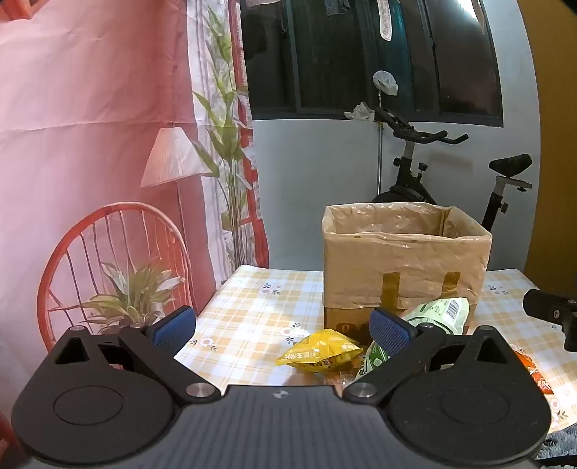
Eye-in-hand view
> Now find how far the bench at [250, 310] is from the yellow packet at [319, 353].
Options: 111 cm | 28 cm | 55 cm | 14 cm
28 cm
> Is the spot at [491, 183] at a shallower depth than the yellow packet at [319, 353]?
Options: No | Yes
No
> Is the spot at [89, 178] or is the bench at [250, 310] the farther one from the camera?
Options: the bench at [250, 310] | the spot at [89, 178]
the bench at [250, 310]
> Can you estimate how far the spot at [491, 183] is from the spot at [496, 235]?
Options: 21 cm | 10 cm | 30 cm | 14 cm
30 cm
> How far apart, point to point, are the spot at [186, 292] and the spot at [448, 264]?
Options: 56 cm | 27 cm
56 cm
> What's the length of the vector from the spot at [464, 114] to the spot at [89, 178]?
Options: 855 cm | 398 cm | 186 cm | 1835 cm
186 cm
